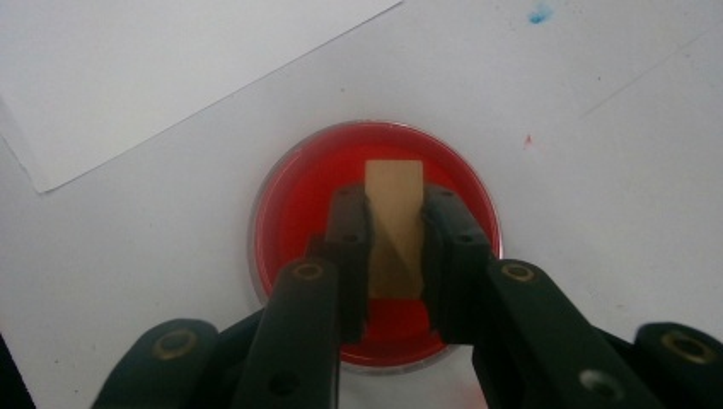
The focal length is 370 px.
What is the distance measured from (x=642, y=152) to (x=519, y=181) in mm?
55

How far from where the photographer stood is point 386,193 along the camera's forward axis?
92 millimetres

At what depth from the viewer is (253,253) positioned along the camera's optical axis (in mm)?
110

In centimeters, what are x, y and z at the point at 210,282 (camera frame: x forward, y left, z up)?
(11.9, 4.8, -2.5)

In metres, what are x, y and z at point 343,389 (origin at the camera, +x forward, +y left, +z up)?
(0.114, 0.005, -0.057)

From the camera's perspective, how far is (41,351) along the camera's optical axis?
10.9 cm

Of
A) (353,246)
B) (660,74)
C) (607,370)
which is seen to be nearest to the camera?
(607,370)

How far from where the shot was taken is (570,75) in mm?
152

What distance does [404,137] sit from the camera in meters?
0.122

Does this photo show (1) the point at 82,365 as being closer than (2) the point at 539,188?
Yes

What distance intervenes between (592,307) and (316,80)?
0.129 metres

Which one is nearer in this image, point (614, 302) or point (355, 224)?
point (355, 224)

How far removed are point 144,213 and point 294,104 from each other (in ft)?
0.208

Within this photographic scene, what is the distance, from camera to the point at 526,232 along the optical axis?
13.3 cm

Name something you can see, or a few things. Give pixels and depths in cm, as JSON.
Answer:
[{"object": "red dish", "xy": [302, 208], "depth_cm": 11.6}, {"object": "tan block", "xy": [393, 230], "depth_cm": 9.2}]

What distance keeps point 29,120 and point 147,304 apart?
7.7 cm

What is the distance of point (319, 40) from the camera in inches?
5.69

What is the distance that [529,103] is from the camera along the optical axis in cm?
14.7
